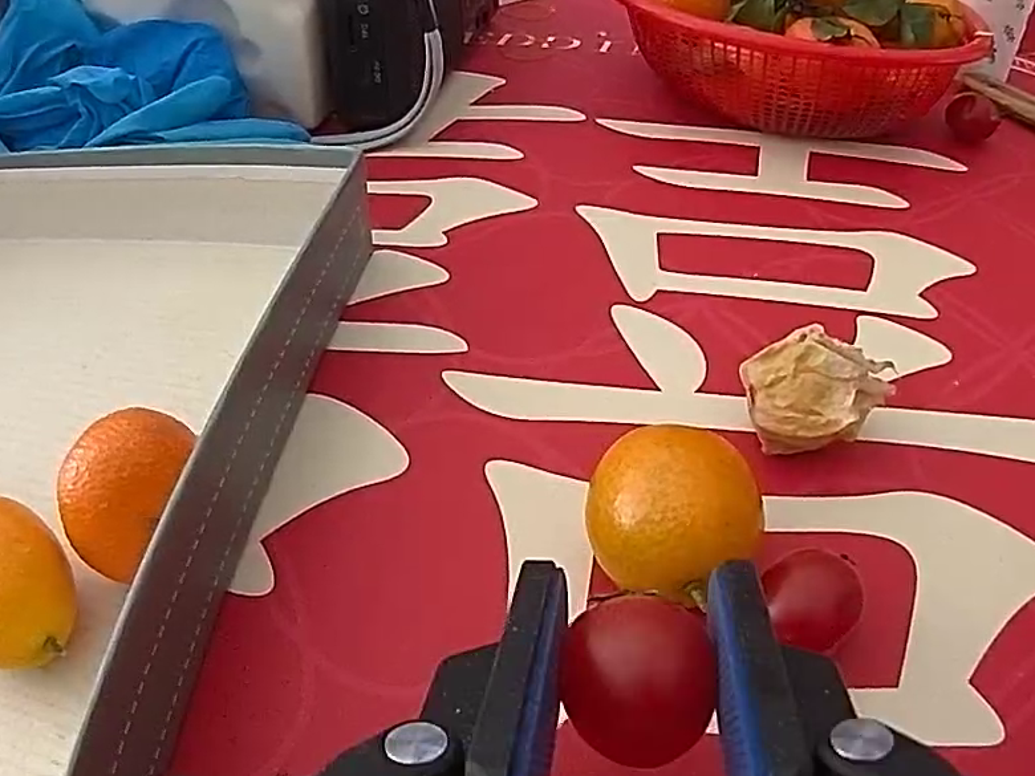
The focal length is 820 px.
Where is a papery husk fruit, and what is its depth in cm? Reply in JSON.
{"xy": [804, 388], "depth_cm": 17.7}
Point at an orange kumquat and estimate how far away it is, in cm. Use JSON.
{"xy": [674, 510], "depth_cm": 14.3}
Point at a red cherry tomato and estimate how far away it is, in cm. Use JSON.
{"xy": [638, 683], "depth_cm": 10.6}
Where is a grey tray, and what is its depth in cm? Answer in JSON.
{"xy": [280, 326], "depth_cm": 17.4}
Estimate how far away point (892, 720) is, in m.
0.143
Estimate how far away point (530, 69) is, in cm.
35.8
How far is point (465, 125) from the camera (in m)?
0.313
